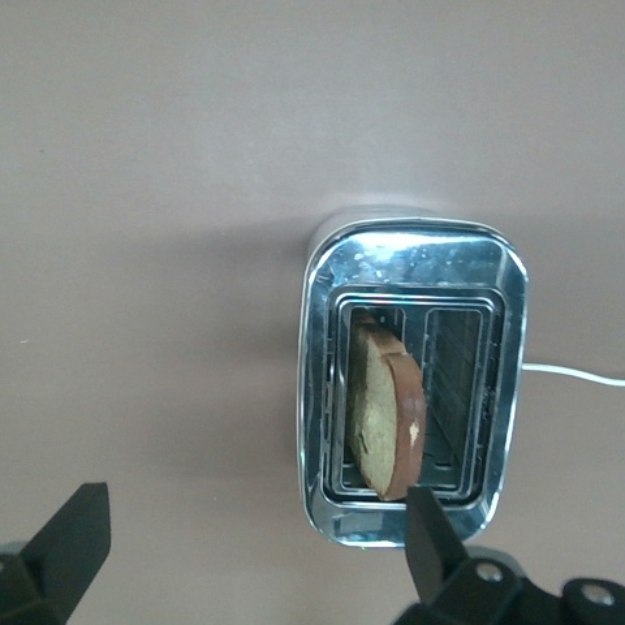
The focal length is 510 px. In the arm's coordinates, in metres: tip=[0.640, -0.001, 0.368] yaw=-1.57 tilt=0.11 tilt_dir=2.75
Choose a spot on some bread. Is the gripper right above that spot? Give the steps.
Bread: pixel (387, 402)
Where the gripper would land: (297, 294)
Gap right in the image ~ 0.064 m
Gap up in the image ~ -0.030 m
Image right, in the arm's axes = (cos(yaw), sin(yaw)) = (cos(-1.57), sin(-1.57)) = (0.001, -1.000)
Image up, in the arm's axes = (-sin(yaw), cos(yaw)) = (1.000, 0.001)
Move = gap right * image right + gap up * image up = 0.064 * (0.001, -1.000) + (-0.030) * (1.000, 0.001) = (-0.030, -0.064) m
Goal = tip + move = (0.640, -0.001) + (-0.030, -0.064) = (0.610, -0.065) m
Distance to move = sqrt((-0.030)**2 + (-0.064)**2) = 0.071 m
Lined up (within 0.02 m)? 0.071 >= 0.02, so no
